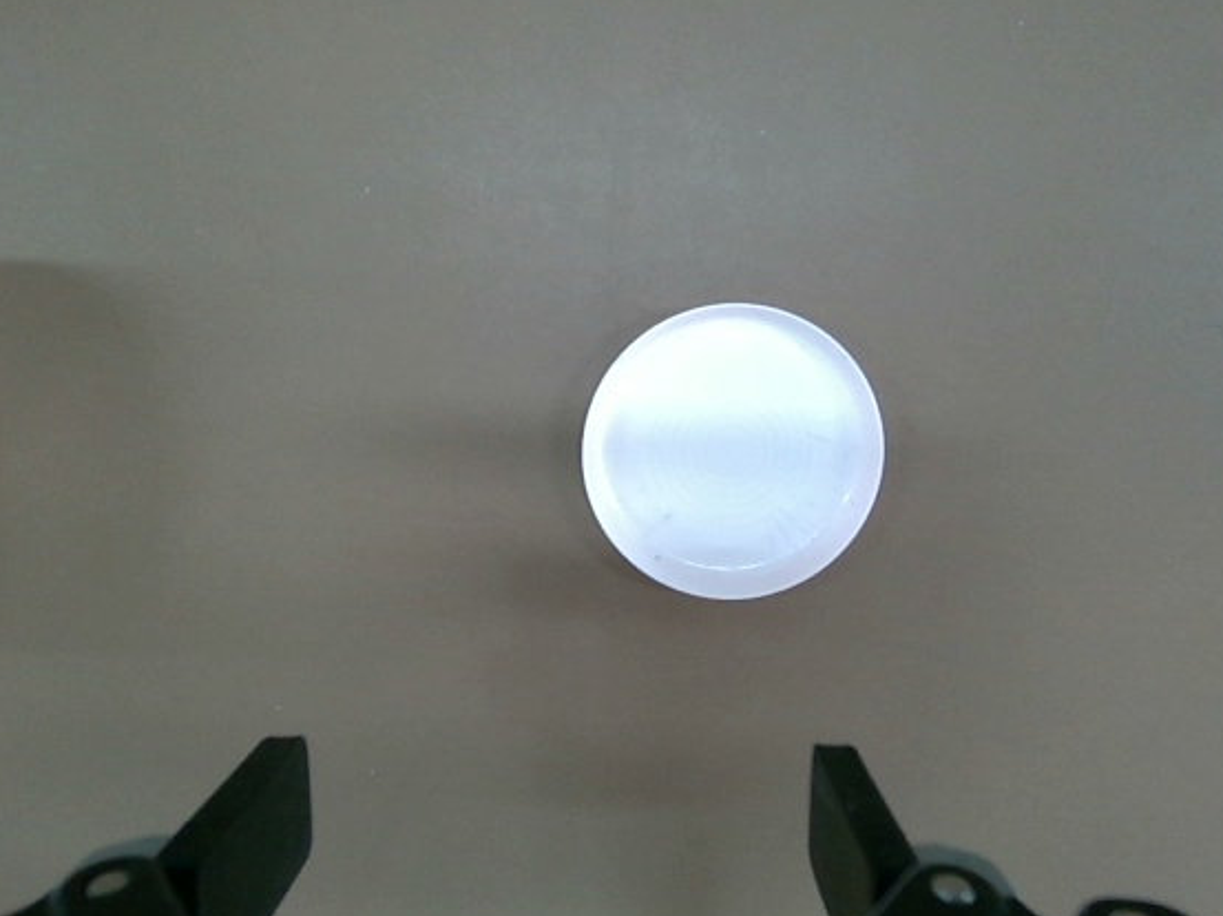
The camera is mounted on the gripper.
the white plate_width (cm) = 18.6
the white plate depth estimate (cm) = 53.7
